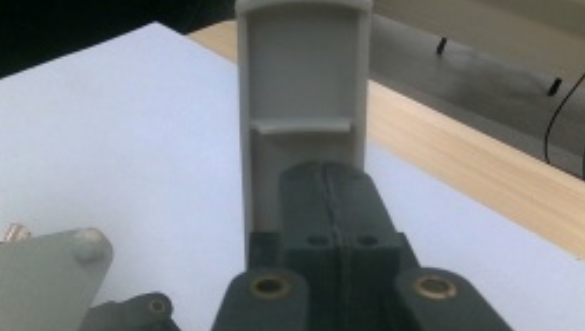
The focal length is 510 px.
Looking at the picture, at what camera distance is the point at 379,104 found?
1.438ft

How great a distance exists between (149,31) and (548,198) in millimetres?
365

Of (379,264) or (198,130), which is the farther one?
(198,130)

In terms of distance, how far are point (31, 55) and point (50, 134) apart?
1.485 ft

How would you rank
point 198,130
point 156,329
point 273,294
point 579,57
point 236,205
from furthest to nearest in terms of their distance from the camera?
1. point 579,57
2. point 198,130
3. point 236,205
4. point 156,329
5. point 273,294

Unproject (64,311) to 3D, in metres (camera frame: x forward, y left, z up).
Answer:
(0.080, 0.037, -0.023)

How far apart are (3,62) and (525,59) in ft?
3.940

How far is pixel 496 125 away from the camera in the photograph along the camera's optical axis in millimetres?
1575

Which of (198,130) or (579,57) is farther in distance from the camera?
(579,57)

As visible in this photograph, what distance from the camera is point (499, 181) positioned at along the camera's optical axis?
37.5 centimetres

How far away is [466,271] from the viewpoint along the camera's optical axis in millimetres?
280

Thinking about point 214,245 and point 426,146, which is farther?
point 426,146

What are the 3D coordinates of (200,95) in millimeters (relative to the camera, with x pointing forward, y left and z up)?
(397, 72, 55)

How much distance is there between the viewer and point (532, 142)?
151.9 cm

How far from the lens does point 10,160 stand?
1.069ft

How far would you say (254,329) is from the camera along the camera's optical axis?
0.062 metres

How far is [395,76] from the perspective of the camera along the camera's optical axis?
5.810ft

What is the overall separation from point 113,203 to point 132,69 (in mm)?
160

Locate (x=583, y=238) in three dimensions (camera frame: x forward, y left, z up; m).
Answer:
(0.337, -0.189, -0.047)

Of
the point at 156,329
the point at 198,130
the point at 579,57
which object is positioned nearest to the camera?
the point at 156,329

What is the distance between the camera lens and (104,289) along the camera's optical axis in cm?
25.6

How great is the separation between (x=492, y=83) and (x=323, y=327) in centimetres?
183.2

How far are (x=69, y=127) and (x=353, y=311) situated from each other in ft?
1.071
